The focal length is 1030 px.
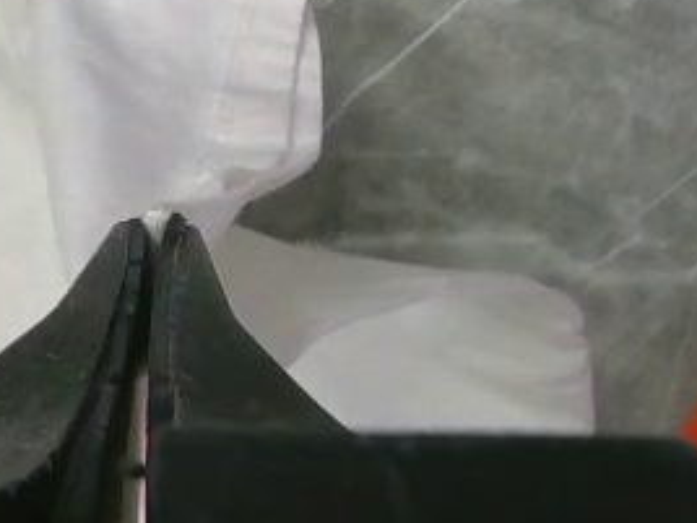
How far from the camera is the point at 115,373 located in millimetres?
93

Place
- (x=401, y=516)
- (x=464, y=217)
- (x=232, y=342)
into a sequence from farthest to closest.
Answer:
1. (x=464, y=217)
2. (x=232, y=342)
3. (x=401, y=516)

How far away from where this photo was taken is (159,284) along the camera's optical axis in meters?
0.118

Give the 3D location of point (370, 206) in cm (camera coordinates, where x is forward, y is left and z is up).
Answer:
(35.5, -0.7, 1.9)

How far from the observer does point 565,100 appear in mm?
361

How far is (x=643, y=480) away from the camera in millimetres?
36

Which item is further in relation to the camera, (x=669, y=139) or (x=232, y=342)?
(x=669, y=139)

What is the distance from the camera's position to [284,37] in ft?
0.726

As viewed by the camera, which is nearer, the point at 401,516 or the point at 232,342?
the point at 401,516

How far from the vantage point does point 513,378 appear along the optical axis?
0.350 m

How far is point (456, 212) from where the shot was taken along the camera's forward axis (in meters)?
0.357

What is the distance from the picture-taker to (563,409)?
1.153 feet

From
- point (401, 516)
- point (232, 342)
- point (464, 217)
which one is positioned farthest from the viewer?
point (464, 217)

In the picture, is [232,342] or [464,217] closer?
[232,342]

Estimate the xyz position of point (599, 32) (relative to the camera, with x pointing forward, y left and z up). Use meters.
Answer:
(0.362, -0.086, 0.079)

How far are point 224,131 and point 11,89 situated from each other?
0.528ft

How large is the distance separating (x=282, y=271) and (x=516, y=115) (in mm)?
97

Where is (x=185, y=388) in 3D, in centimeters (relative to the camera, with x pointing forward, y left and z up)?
(8.8, 1.4, -1.1)

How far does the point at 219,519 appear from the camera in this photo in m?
0.033

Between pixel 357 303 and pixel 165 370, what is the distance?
0.252m

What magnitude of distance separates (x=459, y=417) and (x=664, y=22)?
0.500ft

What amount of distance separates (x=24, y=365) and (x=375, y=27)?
28.2 centimetres
